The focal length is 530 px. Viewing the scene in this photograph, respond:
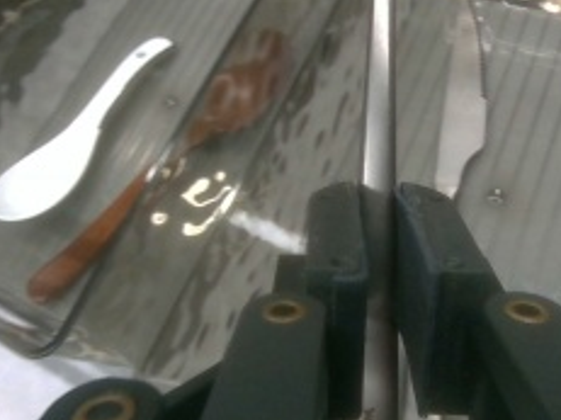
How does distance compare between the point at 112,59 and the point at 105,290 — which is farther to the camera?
the point at 112,59

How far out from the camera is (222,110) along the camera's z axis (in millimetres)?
215

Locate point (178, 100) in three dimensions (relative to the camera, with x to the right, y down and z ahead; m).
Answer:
(-0.057, -0.062, 0.302)

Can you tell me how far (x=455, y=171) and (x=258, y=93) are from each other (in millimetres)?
96

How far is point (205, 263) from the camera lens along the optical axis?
0.240m

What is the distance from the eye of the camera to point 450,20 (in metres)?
0.267

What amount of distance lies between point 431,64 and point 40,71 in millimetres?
239

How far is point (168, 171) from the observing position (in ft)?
0.651

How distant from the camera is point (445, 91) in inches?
10.00

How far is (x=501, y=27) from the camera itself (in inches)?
10.10

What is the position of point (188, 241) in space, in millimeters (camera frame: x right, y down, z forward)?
(-37, 13, 224)

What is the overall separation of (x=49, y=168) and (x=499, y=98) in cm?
23.4

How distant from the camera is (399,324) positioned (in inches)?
3.50

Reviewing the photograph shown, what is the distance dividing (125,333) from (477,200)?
157 millimetres

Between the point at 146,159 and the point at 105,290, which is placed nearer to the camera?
the point at 105,290

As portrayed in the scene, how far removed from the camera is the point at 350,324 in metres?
0.071

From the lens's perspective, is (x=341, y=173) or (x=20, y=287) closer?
(x=341, y=173)

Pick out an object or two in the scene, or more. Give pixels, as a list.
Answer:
- fork (375,105)
